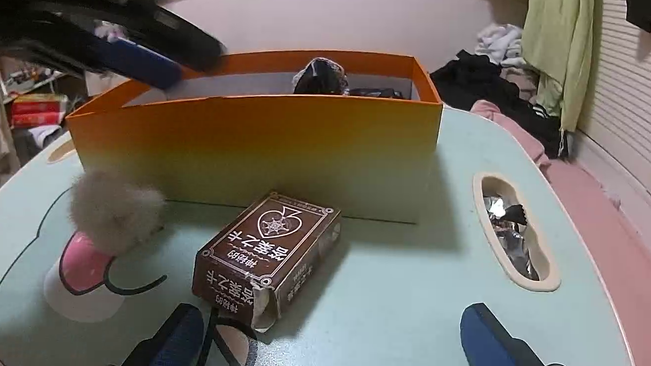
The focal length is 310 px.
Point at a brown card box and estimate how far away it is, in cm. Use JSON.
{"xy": [253, 268], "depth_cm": 11.3}
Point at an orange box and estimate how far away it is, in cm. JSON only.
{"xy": [226, 138], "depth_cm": 14.5}
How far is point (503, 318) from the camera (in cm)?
11.8
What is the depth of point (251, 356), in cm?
10.7
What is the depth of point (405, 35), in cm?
122.8
